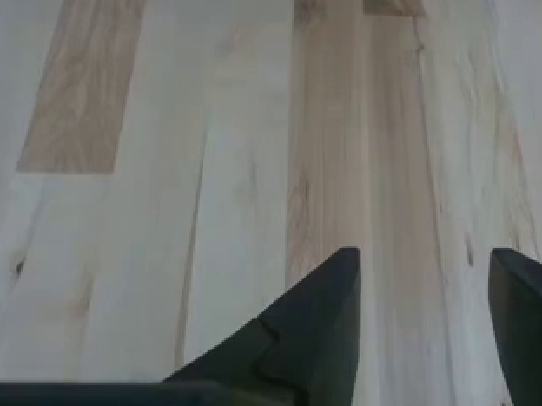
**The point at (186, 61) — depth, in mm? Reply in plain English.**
The distance between the lens and the point at (186, 61) is 330 mm.

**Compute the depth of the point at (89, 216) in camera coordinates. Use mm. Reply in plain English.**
Along the camera's viewing axis, the point at (89, 216) is 294 mm out.

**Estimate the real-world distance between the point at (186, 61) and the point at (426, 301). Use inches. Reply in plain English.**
The segment joining the point at (186, 61) and the point at (426, 301) has a length of 7.4 in.

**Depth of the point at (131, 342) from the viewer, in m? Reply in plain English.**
Seen from the camera, the point at (131, 342) lies at a depth of 0.268 m.

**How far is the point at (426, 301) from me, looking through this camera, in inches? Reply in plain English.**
Relative to the camera, the point at (426, 301) sits at a depth of 10.6 in.

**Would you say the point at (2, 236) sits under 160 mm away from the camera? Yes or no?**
No

